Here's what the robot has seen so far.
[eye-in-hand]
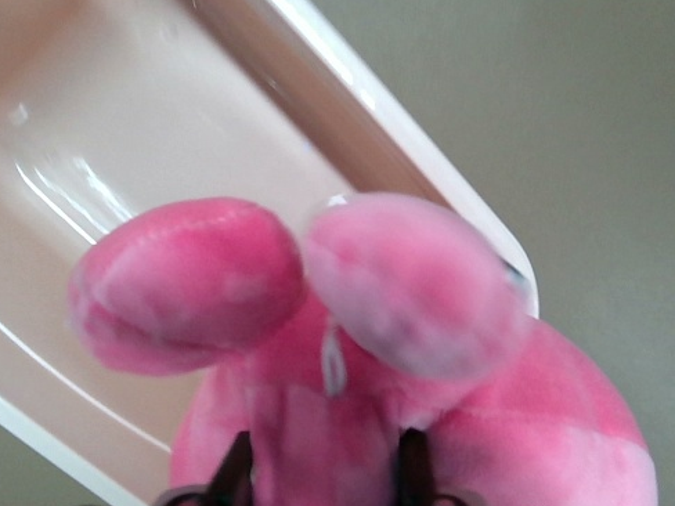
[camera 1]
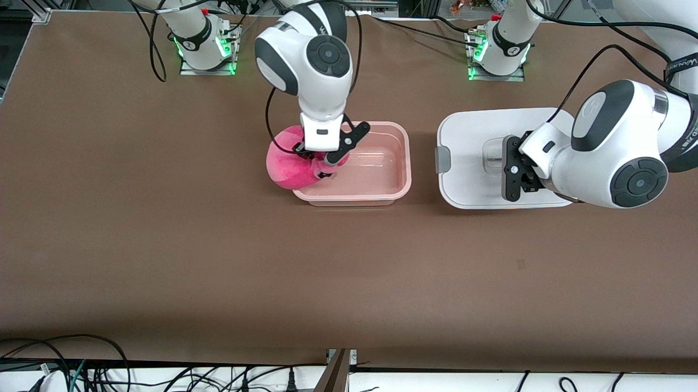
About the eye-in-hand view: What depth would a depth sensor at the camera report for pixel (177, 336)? roughly 5.7 inches
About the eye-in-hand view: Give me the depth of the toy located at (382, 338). roughly 5.6 inches
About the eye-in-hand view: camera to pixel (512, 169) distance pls roughly 15.0 inches
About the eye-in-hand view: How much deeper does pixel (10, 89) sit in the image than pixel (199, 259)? roughly 8.4 inches
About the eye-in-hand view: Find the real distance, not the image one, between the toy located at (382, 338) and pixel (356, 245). roughly 1.0 inches
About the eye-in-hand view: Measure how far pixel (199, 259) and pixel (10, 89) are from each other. roughly 11.6 inches
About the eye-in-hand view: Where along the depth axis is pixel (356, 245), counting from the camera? roughly 5.6 inches
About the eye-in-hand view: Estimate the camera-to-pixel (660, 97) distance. roughly 14.6 inches
